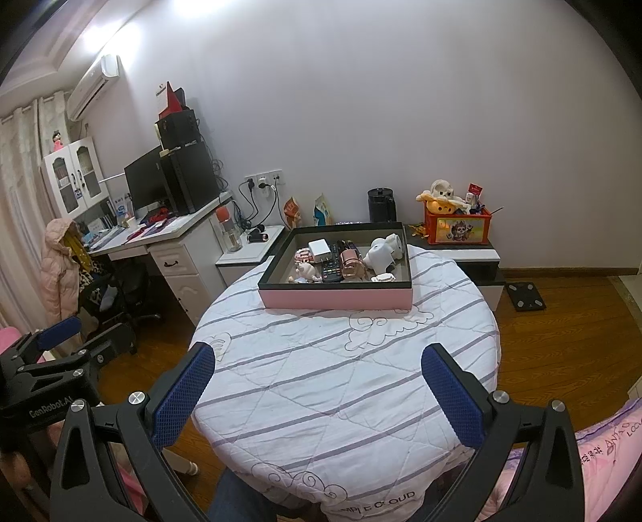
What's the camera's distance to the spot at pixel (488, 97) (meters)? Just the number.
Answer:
0.770
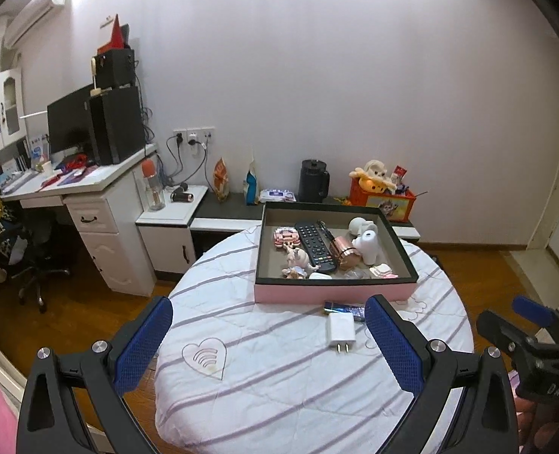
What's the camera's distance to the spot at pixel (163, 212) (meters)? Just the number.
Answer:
1.065
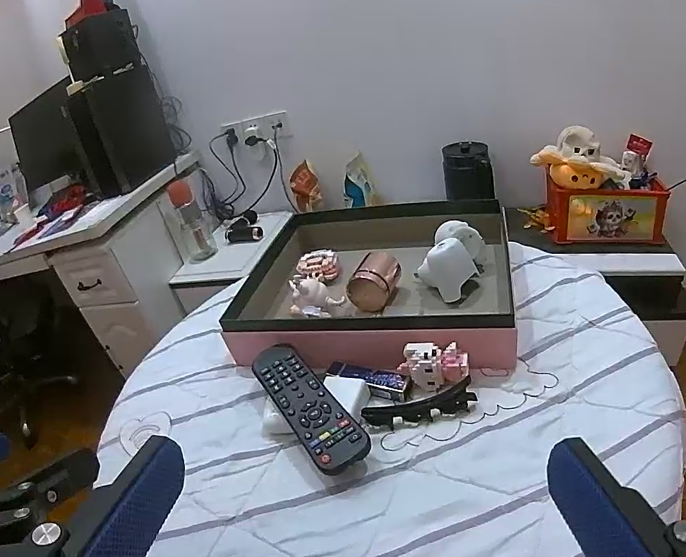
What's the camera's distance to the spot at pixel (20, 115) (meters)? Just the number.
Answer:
1.329
